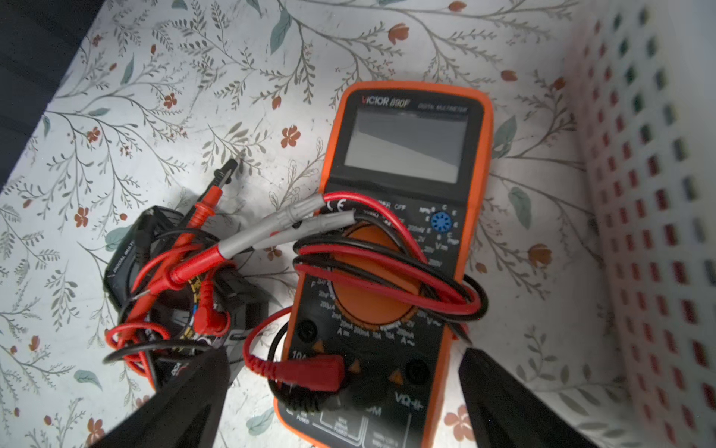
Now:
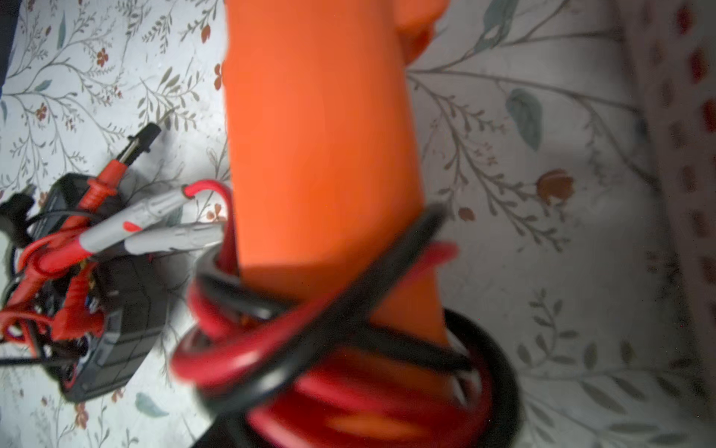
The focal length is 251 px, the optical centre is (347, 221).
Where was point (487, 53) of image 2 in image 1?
[496, 160]
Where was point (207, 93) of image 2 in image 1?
[273, 148]
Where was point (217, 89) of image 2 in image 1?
[283, 147]
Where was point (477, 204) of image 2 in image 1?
[489, 261]
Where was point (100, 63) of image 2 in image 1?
[167, 105]
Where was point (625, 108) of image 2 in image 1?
[581, 210]
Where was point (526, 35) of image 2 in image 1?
[521, 154]
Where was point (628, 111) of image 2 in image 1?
[583, 212]
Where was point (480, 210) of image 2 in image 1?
[490, 265]
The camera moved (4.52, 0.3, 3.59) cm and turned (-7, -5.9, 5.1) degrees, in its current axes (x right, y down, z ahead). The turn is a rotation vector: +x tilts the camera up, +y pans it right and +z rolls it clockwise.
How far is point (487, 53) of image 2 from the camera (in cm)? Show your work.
Same point in image 1: (496, 160)
Lens distortion: small, but non-square pixels can throw off triangulation
Depth by eye ≈ 10.4 cm
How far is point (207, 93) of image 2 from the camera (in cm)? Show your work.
Same point in image 1: (273, 148)
Lens distortion: small, but non-square pixels can throw off triangulation
Depth by eye ≈ 15.8 cm
